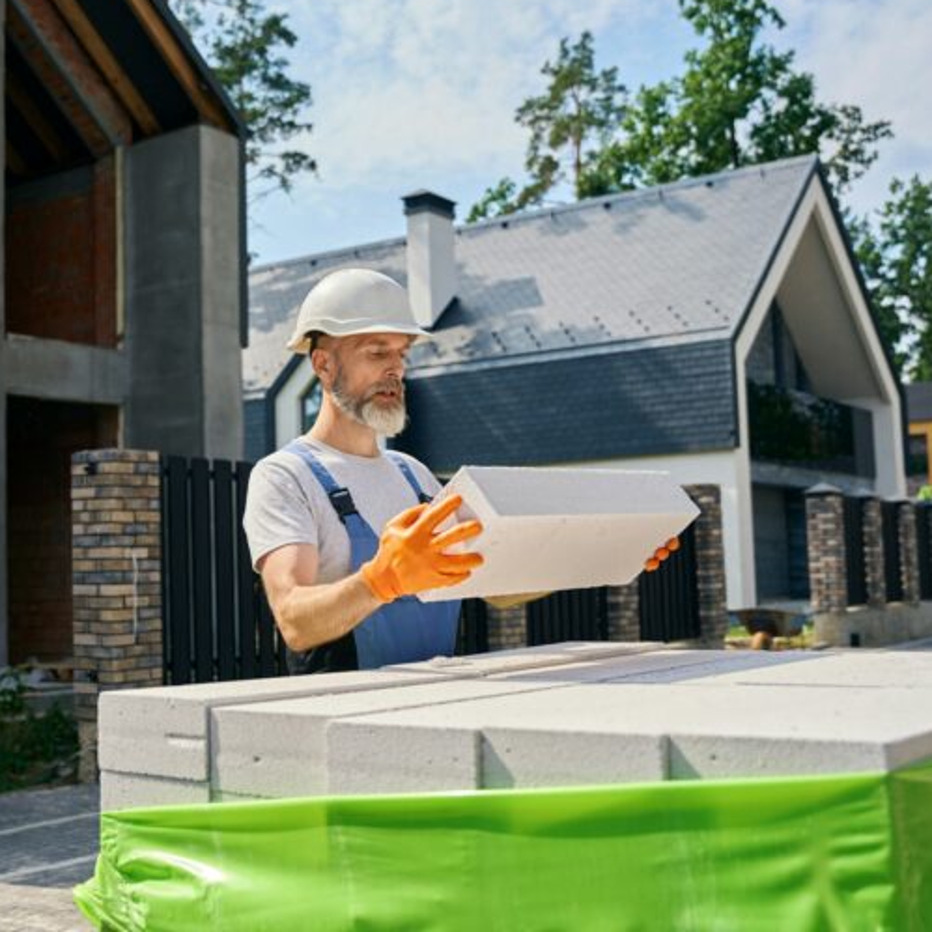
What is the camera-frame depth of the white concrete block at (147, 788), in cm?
299.4
